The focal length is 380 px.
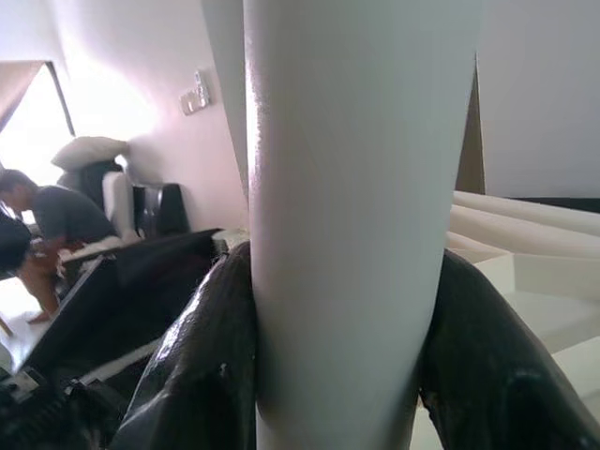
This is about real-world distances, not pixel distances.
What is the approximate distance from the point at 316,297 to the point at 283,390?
21 mm

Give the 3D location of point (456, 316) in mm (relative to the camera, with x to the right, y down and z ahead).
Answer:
(27, 16, 64)

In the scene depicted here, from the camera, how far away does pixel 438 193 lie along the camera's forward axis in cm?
6.1

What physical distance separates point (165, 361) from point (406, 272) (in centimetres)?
4.1

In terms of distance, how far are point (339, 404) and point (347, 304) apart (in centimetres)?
2.0

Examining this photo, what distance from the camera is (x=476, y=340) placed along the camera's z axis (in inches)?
2.35

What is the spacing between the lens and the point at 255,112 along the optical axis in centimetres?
6.3

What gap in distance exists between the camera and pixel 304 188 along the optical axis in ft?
0.20

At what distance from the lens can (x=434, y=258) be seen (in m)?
0.07

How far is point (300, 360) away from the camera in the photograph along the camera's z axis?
0.217 feet

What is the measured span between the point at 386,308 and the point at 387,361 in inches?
0.41

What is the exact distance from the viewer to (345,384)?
0.07 meters

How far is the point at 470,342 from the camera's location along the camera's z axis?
2.38 inches

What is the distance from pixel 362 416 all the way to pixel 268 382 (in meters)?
0.02

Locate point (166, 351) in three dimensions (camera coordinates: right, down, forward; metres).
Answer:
(-0.022, 0.021, 0.062)

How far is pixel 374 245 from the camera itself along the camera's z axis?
0.06 meters

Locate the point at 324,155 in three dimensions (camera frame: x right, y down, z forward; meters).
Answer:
(0.004, -0.010, 0.057)
